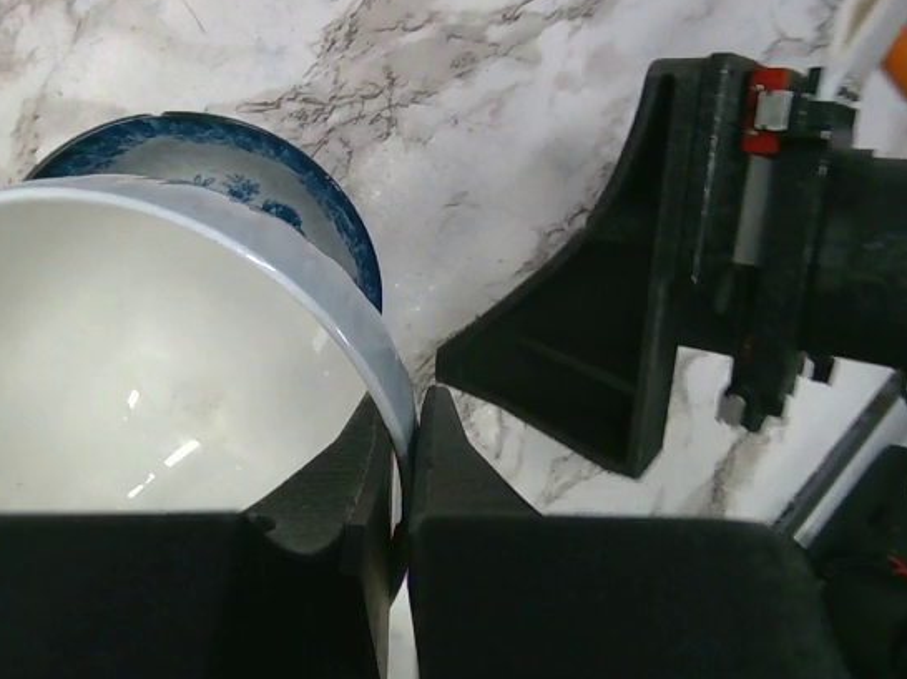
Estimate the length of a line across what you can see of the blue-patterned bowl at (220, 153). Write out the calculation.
Real size ≈ 9.0 cm
Opposite edges: (87, 132), (370, 238)
Apparent size = sqrt((370 - 87)^2 + (238 - 132)^2) = 302 px
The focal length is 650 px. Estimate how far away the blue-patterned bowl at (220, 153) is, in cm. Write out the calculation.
Distance from the camera = focal length * real size / apparent size = 650 * 9.0 / 302 = 19.4 cm
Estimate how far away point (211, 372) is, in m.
0.161
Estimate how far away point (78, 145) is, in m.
0.185
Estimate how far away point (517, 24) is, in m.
0.344
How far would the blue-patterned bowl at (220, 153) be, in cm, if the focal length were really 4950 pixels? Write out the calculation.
Distance from the camera = focal length * real size / apparent size = 4950 * 9.0 / 302 = 147.5 cm
